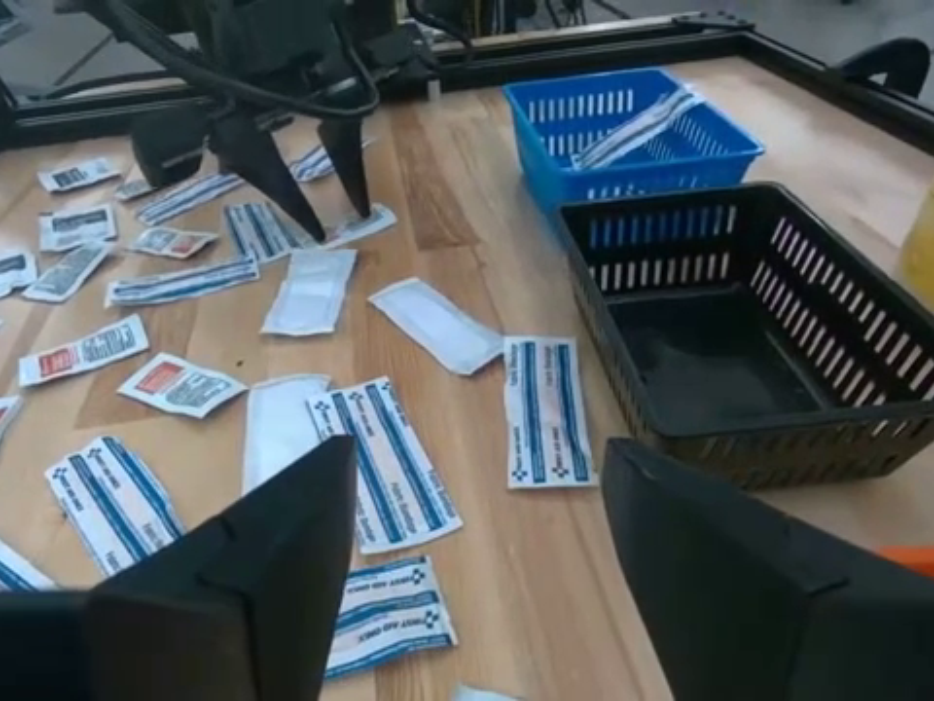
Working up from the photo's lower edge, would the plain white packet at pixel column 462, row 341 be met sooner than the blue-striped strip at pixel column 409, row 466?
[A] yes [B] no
[B]
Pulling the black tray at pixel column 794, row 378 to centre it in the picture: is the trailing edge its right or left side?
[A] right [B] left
[A]
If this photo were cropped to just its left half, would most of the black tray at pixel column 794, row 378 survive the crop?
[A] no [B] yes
[A]
